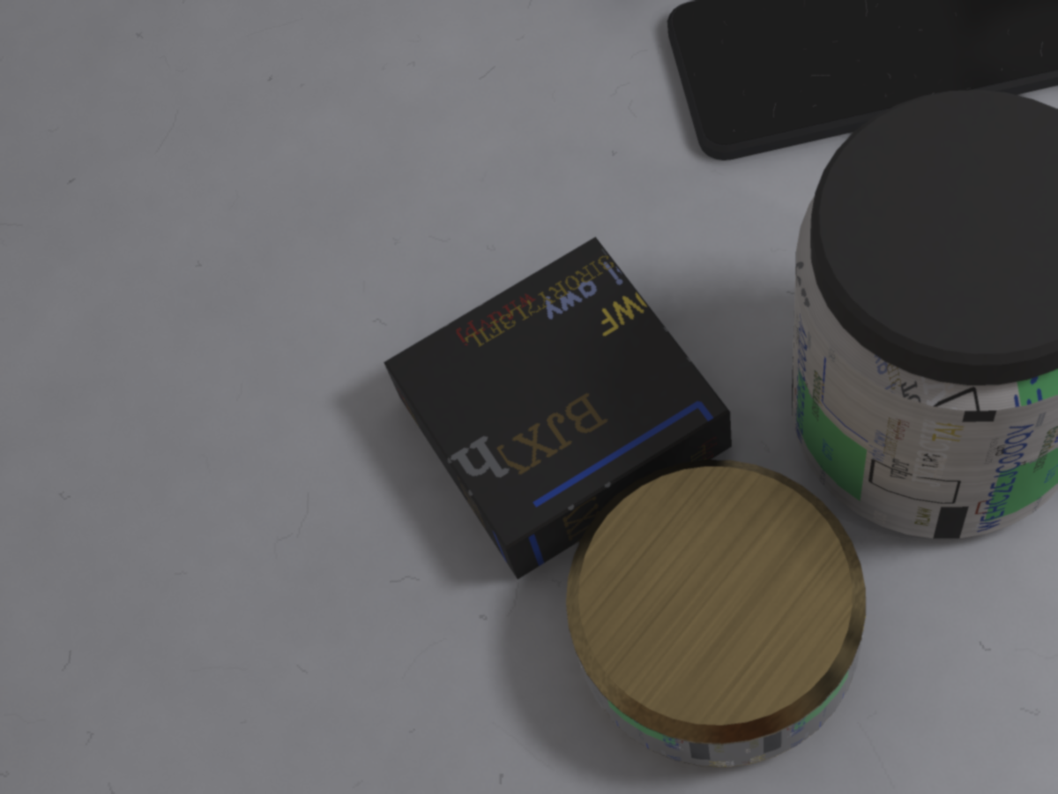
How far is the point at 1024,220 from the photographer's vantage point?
0.402 m

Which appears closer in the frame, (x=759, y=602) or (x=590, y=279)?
(x=759, y=602)

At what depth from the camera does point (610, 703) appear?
44.8 cm

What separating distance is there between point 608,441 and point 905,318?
0.390 feet

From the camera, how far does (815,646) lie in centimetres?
44.0

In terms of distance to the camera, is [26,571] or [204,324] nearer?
[26,571]

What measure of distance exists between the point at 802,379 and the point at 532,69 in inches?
7.44

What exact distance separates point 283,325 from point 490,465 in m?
0.107

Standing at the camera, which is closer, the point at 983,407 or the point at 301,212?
the point at 983,407

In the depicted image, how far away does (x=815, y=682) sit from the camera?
17.17 inches

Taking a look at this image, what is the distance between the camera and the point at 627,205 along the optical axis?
55.5cm

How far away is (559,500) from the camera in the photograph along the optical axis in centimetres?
47.9

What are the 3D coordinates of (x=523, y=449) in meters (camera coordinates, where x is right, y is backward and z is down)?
(-0.002, -0.488, 0.016)

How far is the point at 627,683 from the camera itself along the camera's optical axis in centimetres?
44.3

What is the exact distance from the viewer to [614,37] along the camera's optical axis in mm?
588

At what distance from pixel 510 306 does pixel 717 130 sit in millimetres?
104

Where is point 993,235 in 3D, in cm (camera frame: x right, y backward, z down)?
(11.6, -40.1, -4.0)
